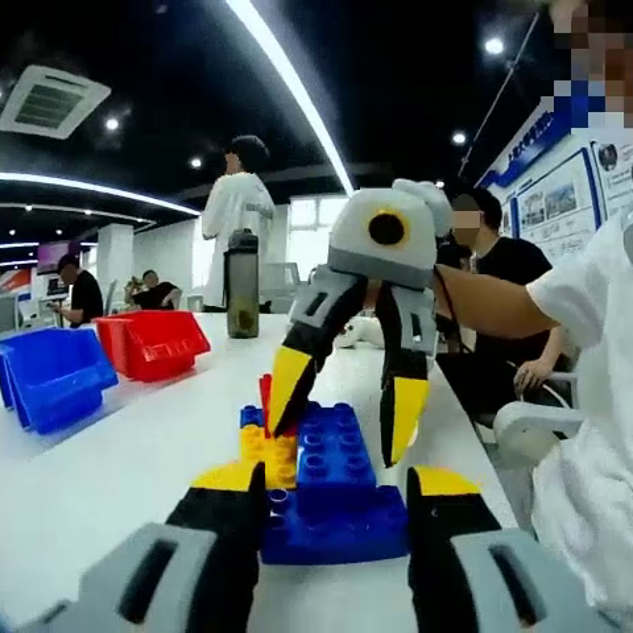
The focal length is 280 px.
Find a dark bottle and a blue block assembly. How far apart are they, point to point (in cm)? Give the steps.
Dark bottle: pixel (241, 284), depth ≈ 57.1 cm
Blue block assembly: pixel (334, 508), depth ≈ 10.3 cm
Offset in the image plane ≈ 26.6 cm
Depth offset = 57.1 - 10.3 = 46.8 cm
Straight-line distance = √(offset in the image plane² + depth offset²) = √(26.6² + 46.8²) = 53.8 cm
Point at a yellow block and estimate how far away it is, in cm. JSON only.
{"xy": [259, 449], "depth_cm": 14.7}
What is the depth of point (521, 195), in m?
1.835
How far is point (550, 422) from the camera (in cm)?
36.3
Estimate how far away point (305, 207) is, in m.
4.811
